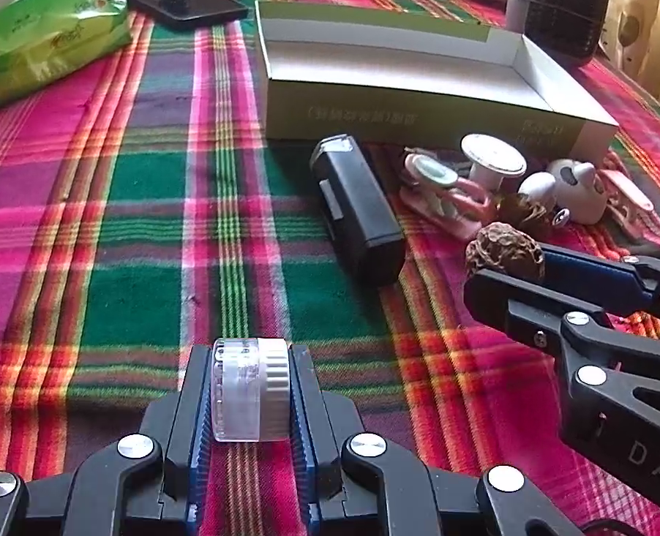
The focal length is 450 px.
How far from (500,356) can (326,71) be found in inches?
8.83

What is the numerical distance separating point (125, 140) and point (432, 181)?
0.160 metres

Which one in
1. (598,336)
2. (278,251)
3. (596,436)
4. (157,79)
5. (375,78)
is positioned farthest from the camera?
(375,78)

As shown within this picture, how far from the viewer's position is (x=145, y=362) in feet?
0.462

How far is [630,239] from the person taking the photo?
0.232 metres

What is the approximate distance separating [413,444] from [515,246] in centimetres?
7.5

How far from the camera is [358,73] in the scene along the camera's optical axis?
300 mm

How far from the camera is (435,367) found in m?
0.159

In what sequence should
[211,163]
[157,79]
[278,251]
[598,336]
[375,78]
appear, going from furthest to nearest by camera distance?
[375,78], [157,79], [211,163], [278,251], [598,336]

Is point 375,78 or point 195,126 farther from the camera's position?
point 375,78

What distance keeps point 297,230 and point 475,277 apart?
7.9 cm

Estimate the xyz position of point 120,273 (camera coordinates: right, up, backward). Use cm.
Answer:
(-8.1, -0.3, -16.2)

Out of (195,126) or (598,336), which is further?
(195,126)

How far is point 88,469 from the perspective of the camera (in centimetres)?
6.7

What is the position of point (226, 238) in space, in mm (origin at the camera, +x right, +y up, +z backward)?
(-43, 12, -183)

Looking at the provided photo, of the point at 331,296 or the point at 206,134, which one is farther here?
the point at 206,134

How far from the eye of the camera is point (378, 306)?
0.174m

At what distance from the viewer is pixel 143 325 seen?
151 millimetres

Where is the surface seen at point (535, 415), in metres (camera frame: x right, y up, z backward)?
(0.079, -0.055, -0.151)

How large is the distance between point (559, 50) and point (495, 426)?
43.1 cm

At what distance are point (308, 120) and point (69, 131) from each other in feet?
0.450

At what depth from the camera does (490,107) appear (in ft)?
0.762

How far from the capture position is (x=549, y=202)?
0.213m
